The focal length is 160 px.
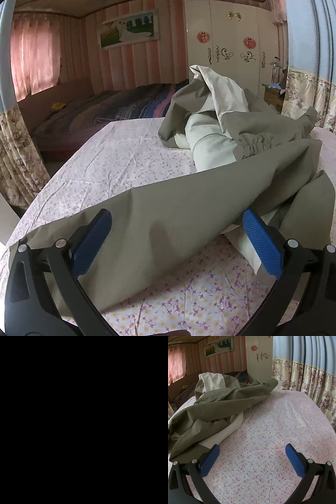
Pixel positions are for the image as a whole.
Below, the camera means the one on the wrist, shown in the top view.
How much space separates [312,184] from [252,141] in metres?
0.105

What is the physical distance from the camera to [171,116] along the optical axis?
35.8 cm

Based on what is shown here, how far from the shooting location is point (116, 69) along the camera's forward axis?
2767 millimetres

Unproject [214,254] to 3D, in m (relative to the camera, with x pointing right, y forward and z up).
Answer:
(0.056, 0.171, -0.107)

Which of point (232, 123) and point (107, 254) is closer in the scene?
point (107, 254)

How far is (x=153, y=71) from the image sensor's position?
275.3 centimetres

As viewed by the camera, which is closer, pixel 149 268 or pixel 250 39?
pixel 149 268

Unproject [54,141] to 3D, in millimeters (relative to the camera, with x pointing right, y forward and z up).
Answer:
(-1369, 1547, 316)

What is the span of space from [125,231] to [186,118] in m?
0.294

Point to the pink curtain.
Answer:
(34,54)

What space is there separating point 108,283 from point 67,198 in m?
0.210

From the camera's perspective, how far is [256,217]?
89mm

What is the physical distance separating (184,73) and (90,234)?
127.98 inches

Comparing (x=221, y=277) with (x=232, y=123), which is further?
(x=232, y=123)

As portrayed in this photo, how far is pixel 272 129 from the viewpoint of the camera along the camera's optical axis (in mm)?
219

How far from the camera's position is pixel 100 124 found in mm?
1408

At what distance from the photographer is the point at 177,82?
282.9 centimetres

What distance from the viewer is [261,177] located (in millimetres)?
114
